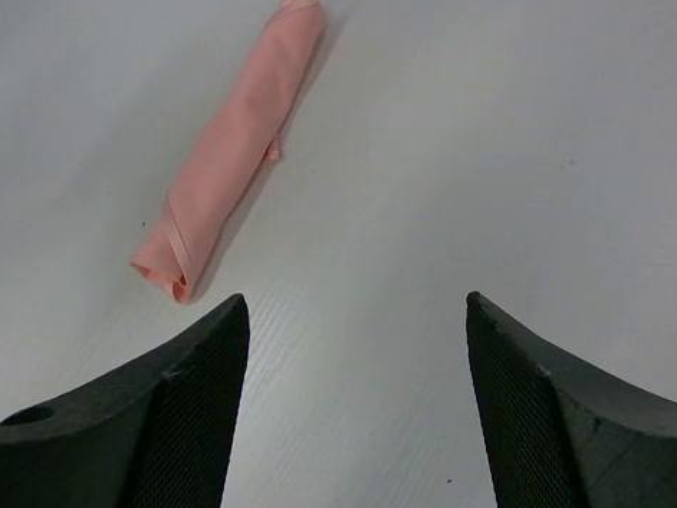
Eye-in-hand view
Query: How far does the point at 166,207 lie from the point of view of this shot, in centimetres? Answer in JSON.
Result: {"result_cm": 43.0}
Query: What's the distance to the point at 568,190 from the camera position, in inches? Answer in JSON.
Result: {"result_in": 16.2}
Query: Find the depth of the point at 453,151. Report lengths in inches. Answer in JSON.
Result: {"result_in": 17.1}
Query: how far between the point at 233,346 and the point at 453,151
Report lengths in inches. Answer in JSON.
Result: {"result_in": 13.3}
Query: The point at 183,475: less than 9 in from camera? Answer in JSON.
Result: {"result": true}
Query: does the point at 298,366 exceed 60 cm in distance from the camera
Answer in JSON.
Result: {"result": false}
